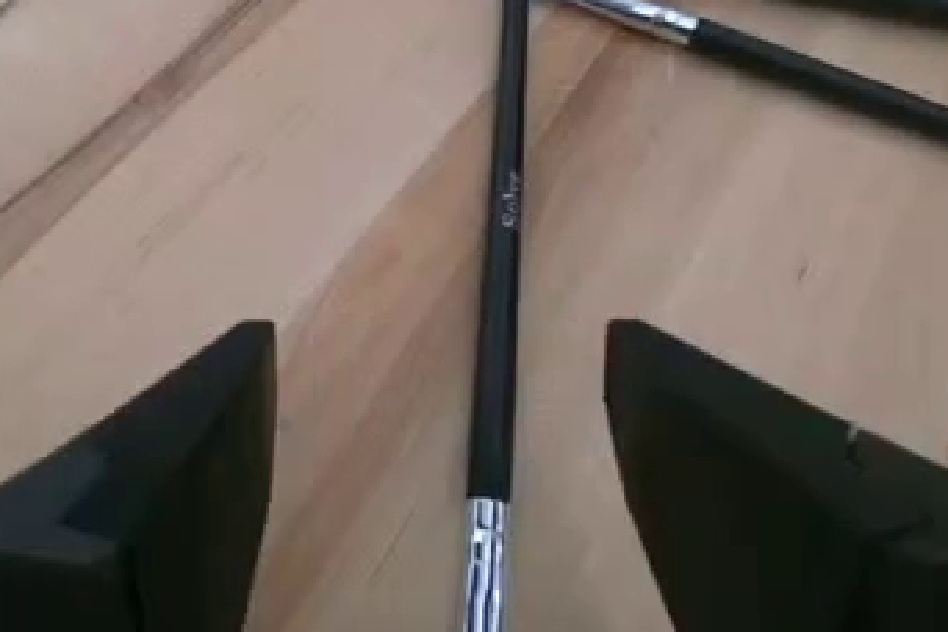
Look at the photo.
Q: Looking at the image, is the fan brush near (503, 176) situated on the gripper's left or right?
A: Right
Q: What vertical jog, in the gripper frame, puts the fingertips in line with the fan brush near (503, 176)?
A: Up 0.7 cm
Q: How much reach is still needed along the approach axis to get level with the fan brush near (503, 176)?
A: About 5.5 cm
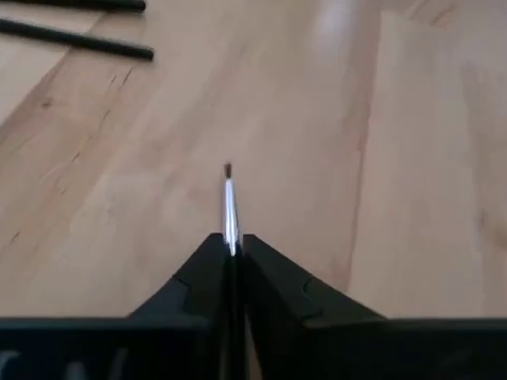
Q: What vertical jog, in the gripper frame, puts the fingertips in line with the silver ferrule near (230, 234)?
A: Up 0.5 cm
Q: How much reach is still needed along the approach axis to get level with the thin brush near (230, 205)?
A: About 1.3 cm
